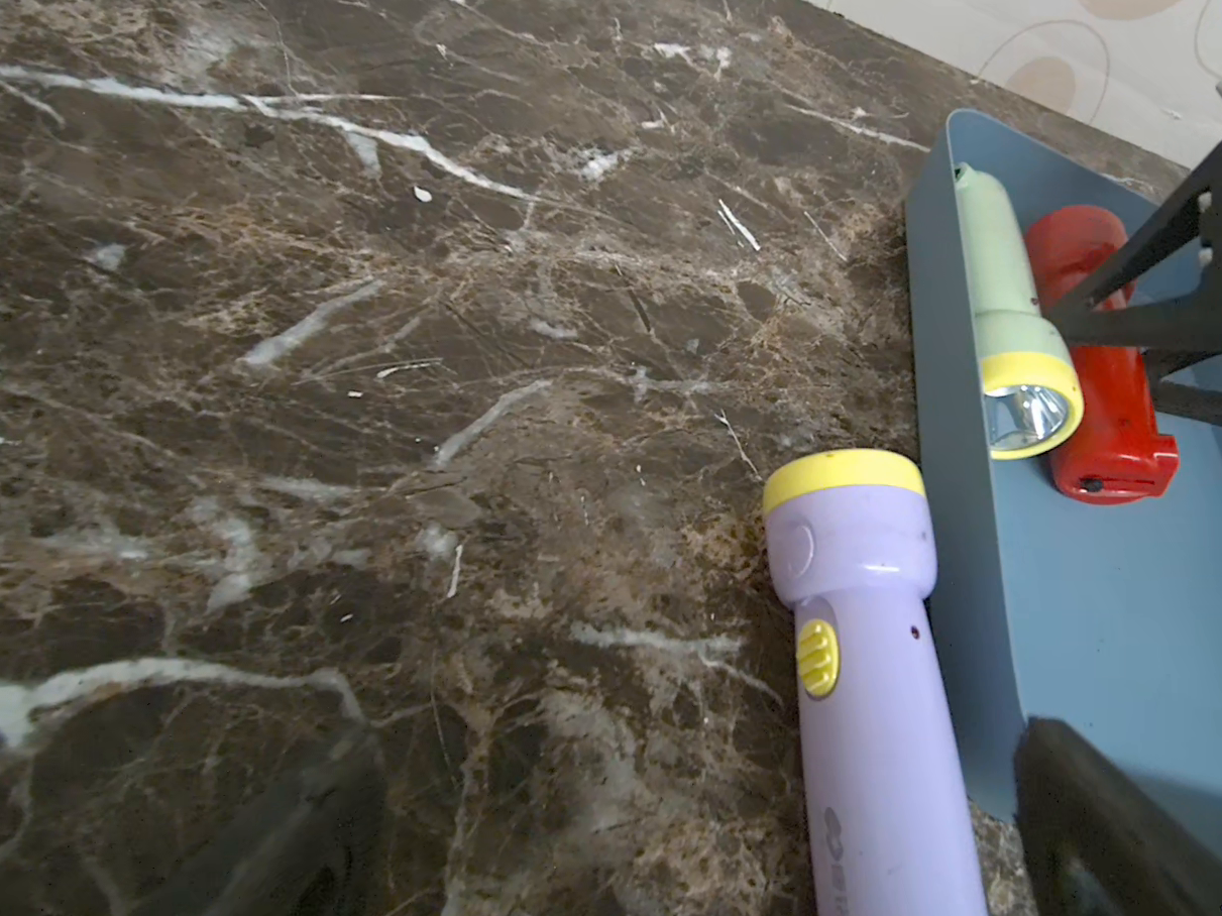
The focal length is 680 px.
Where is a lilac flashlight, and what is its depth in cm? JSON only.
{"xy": [851, 541], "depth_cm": 17.0}
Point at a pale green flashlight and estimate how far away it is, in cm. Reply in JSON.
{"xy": [1032, 397], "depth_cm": 23.3}
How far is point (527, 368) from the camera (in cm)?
20.6
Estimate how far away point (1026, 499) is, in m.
0.253
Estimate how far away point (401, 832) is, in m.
0.141
